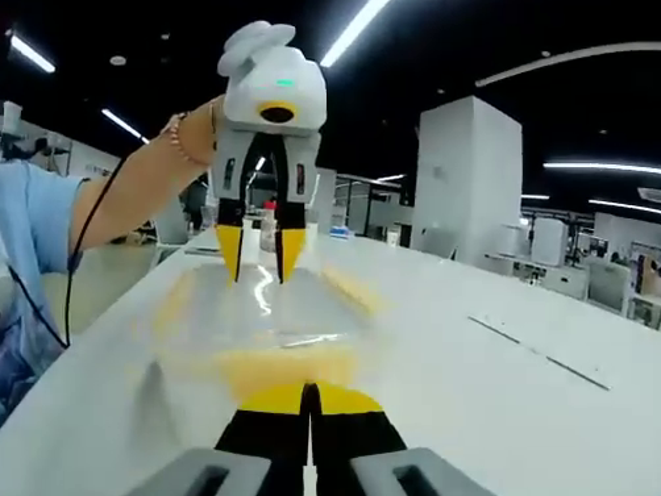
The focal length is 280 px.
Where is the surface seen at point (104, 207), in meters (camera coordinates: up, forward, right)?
(0.055, 0.257, -0.276)

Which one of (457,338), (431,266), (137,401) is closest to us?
(137,401)

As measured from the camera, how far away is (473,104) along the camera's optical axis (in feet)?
8.84

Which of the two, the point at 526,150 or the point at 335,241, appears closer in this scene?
the point at 335,241

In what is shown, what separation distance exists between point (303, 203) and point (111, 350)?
0.773ft

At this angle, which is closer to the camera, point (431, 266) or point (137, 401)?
point (137, 401)

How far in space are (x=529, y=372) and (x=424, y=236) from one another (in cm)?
191.5

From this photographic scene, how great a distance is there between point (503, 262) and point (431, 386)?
3.08 metres

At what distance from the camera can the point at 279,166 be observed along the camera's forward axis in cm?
22.5

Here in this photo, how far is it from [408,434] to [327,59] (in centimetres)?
319.0

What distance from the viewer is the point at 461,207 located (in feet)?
9.55

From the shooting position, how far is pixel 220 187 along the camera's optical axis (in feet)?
0.68

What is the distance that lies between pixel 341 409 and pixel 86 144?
6.69 metres

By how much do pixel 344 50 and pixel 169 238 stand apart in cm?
239.8

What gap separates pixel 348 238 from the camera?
1861 millimetres

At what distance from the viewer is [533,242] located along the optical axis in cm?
205.0

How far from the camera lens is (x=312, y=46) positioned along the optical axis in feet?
8.38

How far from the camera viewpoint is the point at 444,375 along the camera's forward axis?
0.804 feet

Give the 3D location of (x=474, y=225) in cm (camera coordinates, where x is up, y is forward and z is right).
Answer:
(26.3, 279.0, 160.3)

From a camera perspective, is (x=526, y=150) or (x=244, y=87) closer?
(x=244, y=87)

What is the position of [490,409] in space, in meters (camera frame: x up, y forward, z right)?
(-0.138, 0.183, 0.144)

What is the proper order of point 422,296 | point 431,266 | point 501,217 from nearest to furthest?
1. point 422,296
2. point 431,266
3. point 501,217

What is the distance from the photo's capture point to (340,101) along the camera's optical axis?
3.92m
